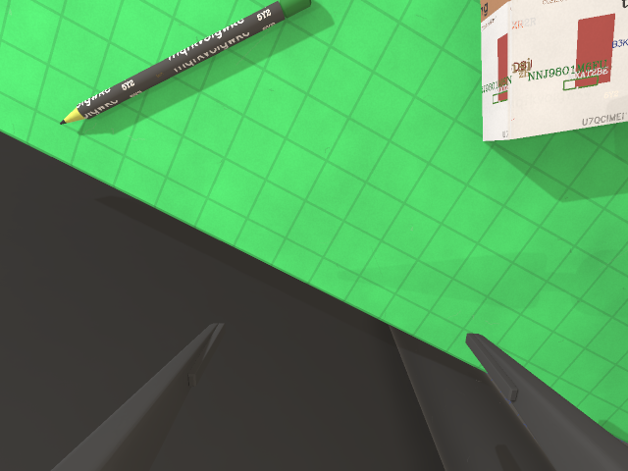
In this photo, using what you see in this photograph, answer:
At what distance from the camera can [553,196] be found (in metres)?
0.168

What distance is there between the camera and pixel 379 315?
18.8 cm

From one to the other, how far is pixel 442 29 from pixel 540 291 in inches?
5.91

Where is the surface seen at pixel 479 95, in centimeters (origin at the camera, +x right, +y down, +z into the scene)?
(8.1, -6.9, 15.6)

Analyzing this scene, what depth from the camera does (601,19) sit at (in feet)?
0.413

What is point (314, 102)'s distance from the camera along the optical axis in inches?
6.22

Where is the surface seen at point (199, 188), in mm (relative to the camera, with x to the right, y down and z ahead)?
(-61, -25, 170)

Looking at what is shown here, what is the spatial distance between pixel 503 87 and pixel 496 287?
0.107m

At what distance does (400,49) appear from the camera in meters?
0.151

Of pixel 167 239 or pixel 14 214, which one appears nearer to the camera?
pixel 14 214

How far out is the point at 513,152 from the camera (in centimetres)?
16.2

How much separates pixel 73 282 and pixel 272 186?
29.5 cm

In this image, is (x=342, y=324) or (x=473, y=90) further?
(x=342, y=324)

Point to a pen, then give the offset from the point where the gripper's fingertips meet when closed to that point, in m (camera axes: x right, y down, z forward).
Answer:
[187,58], offset (-0.070, -0.120, 0.023)

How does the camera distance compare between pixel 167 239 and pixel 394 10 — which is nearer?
pixel 394 10

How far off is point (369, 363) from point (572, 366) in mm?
318

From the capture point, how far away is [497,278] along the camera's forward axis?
0.180 m

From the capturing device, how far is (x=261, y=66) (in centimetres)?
15.4
